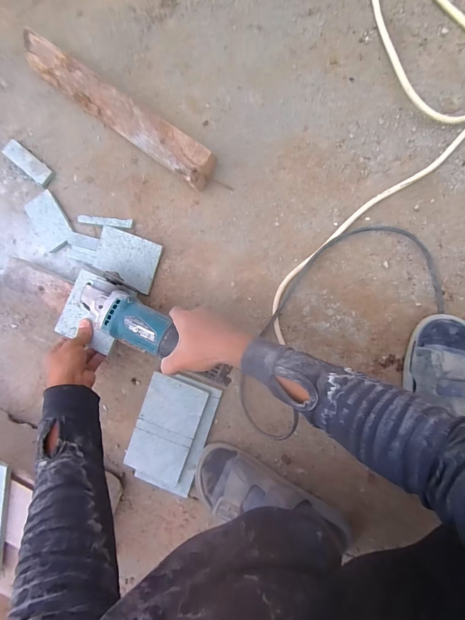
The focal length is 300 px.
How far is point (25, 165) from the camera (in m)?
0.543
